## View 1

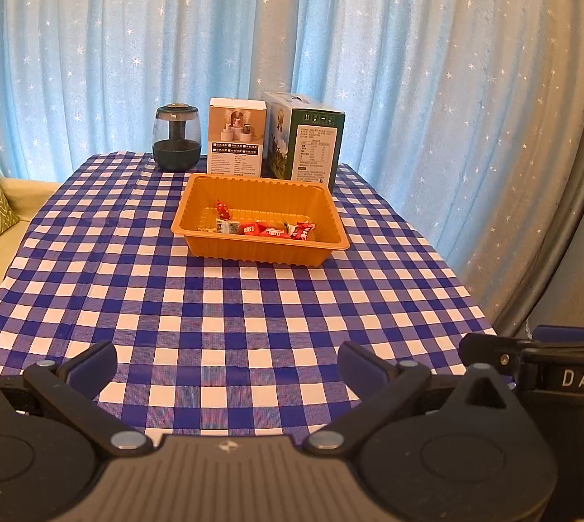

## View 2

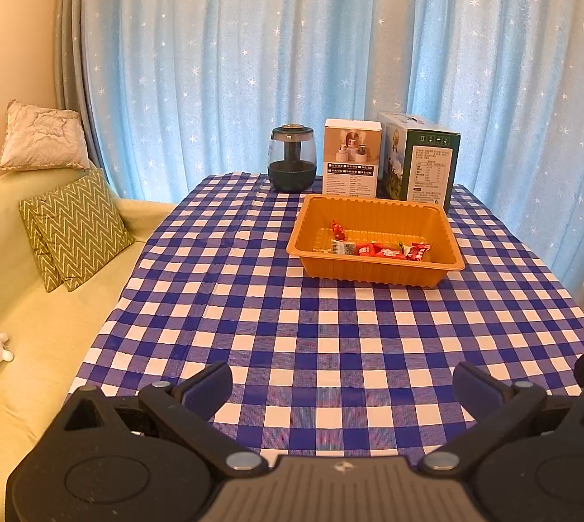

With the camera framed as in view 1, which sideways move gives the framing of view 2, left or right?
left
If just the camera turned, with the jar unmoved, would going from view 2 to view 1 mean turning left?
no
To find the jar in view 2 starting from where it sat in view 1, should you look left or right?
right
